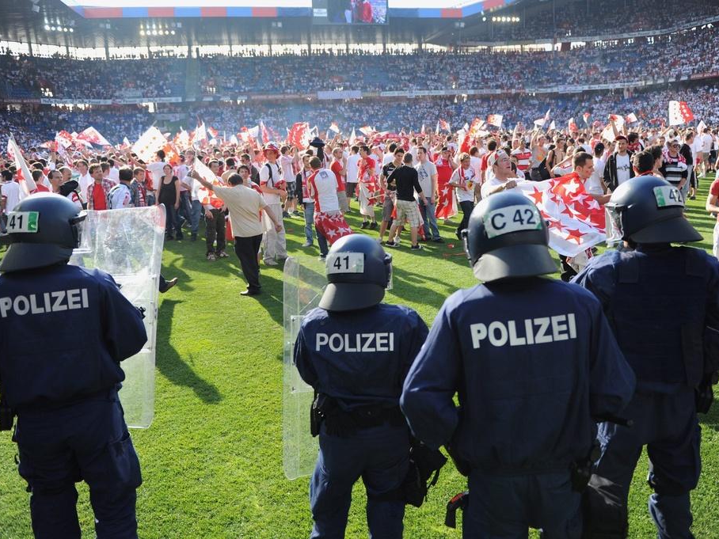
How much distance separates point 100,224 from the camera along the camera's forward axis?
4938 millimetres

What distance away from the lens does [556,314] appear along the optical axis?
2.11m

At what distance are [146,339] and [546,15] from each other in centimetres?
6326

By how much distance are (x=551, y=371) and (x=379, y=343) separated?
0.82 meters

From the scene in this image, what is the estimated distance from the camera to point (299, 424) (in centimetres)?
368

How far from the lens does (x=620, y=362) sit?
2.19 metres

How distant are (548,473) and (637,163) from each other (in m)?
5.33

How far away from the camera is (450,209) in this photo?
12004 mm

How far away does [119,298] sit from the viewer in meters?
2.98

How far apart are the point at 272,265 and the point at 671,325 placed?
8.40 m

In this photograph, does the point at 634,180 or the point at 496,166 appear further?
the point at 496,166

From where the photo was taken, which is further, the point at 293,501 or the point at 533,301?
the point at 293,501

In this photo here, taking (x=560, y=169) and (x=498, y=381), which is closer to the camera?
(x=498, y=381)

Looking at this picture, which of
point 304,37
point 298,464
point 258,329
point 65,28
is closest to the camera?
point 298,464

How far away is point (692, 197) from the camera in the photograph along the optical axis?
15.3 meters

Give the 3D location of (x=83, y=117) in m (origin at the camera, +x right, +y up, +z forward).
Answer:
(-22.15, 12.20, 48.06)

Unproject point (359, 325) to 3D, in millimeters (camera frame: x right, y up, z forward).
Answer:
(-2, -253, 2713)

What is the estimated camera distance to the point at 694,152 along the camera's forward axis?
17.8 m

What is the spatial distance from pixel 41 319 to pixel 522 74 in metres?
57.7

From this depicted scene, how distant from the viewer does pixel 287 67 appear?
55626mm

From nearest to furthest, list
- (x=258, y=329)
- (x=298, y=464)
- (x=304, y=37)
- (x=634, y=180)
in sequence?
(x=634, y=180) < (x=298, y=464) < (x=258, y=329) < (x=304, y=37)

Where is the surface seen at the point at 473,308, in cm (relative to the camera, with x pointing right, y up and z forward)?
(40, -14, 212)

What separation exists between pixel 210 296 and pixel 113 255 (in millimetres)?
4126
